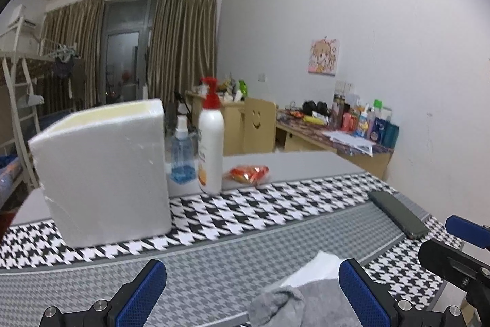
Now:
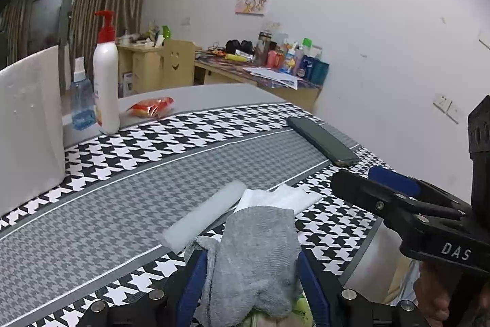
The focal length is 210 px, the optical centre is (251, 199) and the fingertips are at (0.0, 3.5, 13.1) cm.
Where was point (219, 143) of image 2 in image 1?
[314, 217]
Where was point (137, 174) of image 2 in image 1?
[245, 240]
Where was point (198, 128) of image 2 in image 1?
[293, 200]
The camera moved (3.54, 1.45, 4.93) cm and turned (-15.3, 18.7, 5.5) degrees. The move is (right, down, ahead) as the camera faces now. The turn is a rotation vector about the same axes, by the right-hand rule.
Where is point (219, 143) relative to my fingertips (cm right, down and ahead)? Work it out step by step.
In image 1: (314, 217)
Lens distortion: too large to triangulate
Depth ~ 30.2 cm
Right of the camera ~ -4.8 cm
Down from the camera ~ -8.4 cm
From the fingertips = (right, down, depth) - fingertips = (-4.8, -8.4, 30.2) - (0.0, 3.5, 13.1) = (-4.8, -11.9, 17.1) cm
Between the fingers? no
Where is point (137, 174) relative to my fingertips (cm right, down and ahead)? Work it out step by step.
In image 1: (245, 240)
Lens distortion: too large to triangulate
Depth ~ 22.0 cm
Right of the camera ~ -13.4 cm
Down from the camera ~ -2.9 cm
From the fingertips = (right, down, depth) - fingertips = (-13.4, -2.9, 22.0) - (0.0, 3.5, 13.1) = (-13.4, -6.4, 8.9) cm
Between the fingers? no
